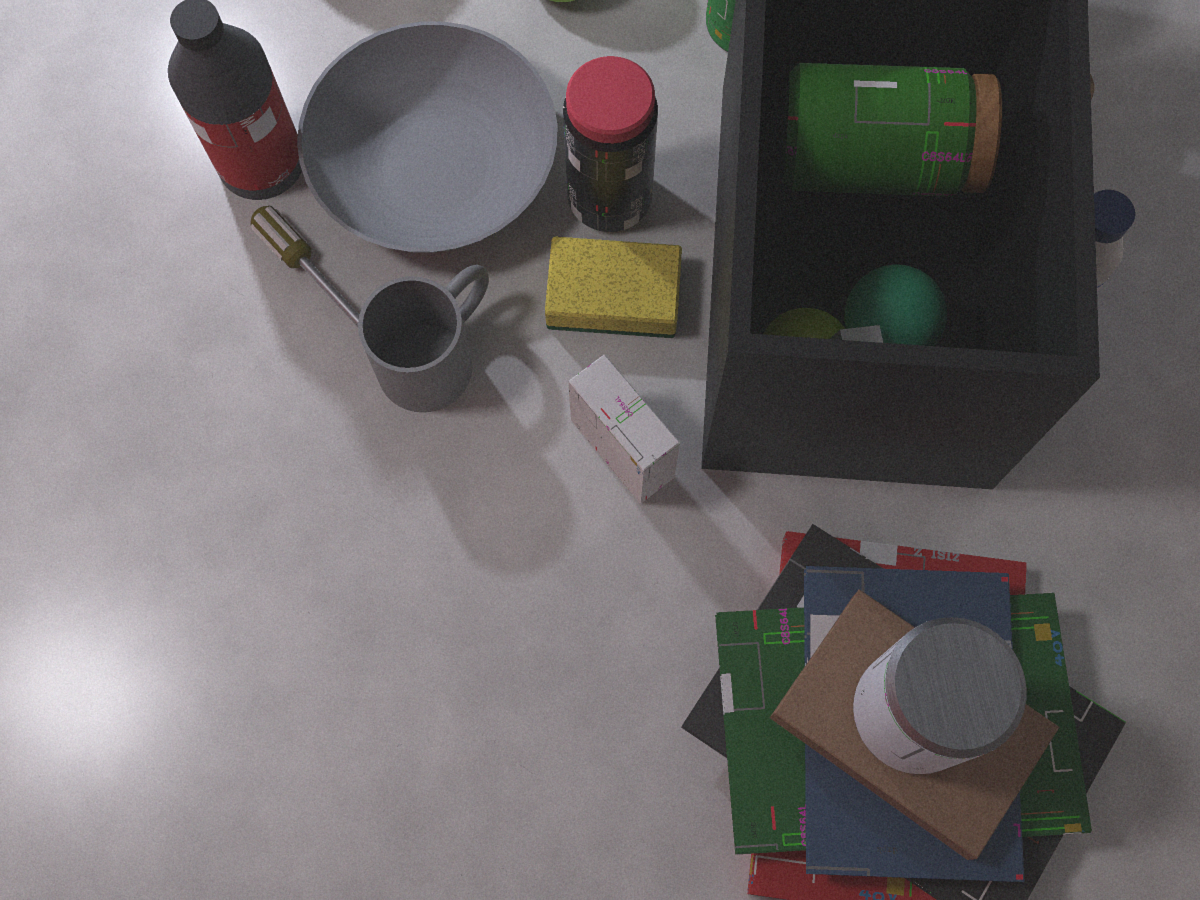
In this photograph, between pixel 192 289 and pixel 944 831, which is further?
pixel 192 289

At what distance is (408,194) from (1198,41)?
60.9cm

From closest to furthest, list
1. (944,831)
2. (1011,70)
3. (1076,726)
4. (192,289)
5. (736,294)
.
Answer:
(736,294) → (944,831) → (1076,726) → (1011,70) → (192,289)

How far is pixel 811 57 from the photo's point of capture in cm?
99.8

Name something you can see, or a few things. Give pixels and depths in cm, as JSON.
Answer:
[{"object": "screwdriver", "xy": [294, 251], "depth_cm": 100.2}]

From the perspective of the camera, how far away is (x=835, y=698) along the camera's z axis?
0.849 metres

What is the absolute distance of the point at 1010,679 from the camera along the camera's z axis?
29.23 inches

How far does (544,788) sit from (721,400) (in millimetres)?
279

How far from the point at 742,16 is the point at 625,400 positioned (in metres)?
0.246

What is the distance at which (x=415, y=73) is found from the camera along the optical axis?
1.047 metres

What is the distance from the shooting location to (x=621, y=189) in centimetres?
96.3

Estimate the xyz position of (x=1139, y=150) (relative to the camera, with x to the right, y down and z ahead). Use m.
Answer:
(0.400, -0.222, 1.048)

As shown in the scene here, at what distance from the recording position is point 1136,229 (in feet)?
3.375

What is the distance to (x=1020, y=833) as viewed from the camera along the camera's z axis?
84.9cm

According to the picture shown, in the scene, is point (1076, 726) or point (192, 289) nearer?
point (1076, 726)

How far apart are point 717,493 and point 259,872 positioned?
0.387 meters

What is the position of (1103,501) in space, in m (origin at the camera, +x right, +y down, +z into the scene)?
(0.344, 0.035, 0.967)

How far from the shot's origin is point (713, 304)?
3.176ft
